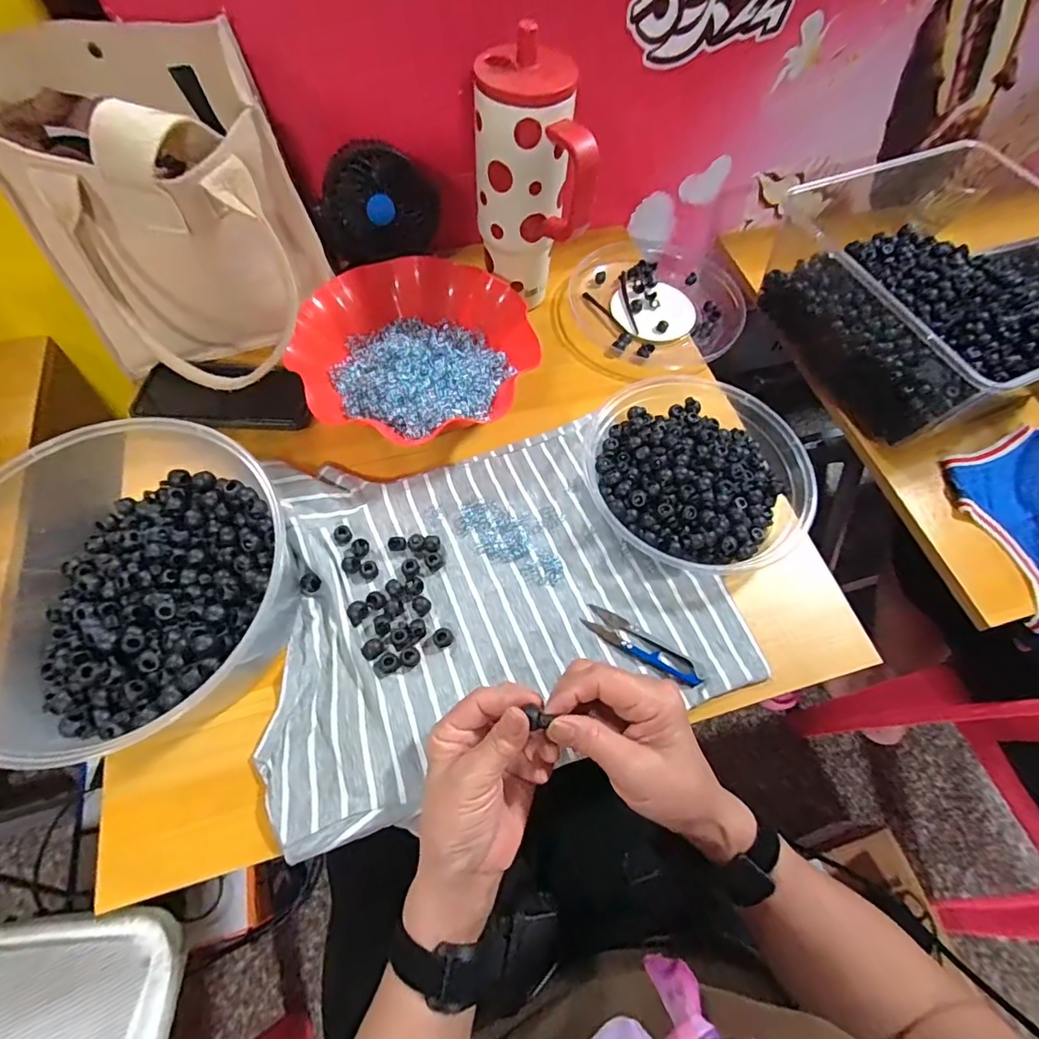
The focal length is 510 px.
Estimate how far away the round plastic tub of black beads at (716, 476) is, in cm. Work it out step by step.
Opposite edges: (586, 476), (814, 476)
Real size ≈ 21.3 cm
Apparent size = 814 - 586 = 228 px
Distance = focal length * real size / apparent size = 510 * 21.3 / 228 = 47.6 cm
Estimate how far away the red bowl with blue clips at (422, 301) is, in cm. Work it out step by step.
Opposite edges: (284, 353), (541, 353)
Real size ≈ 25.5 cm
Apparent size = 541 - 284 = 257 px
Distance = focal length * real size / apparent size = 510 * 25.5 / 257 = 50.6 cm
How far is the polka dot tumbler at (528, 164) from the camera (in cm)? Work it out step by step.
Opposite edges: (524, 19), (533, 309)
Real size ≈ 28.1 cm
Apparent size = sqrt((533 - 524)^2 + (309 - 19)^2) = 290 px
Distance = focal length * real size / apparent size = 510 * 28.1 / 290 = 49.4 cm
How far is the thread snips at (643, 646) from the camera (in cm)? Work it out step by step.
Opposite edges: (590, 609), (703, 679)
Real size ≈ 10.7 cm
Apparent size = sqrt((703 - 590)^2 + (679 - 609)^2) = 133 px
Distance = focal length * real size / apparent size = 510 * 10.7 / 133 = 41.0 cm
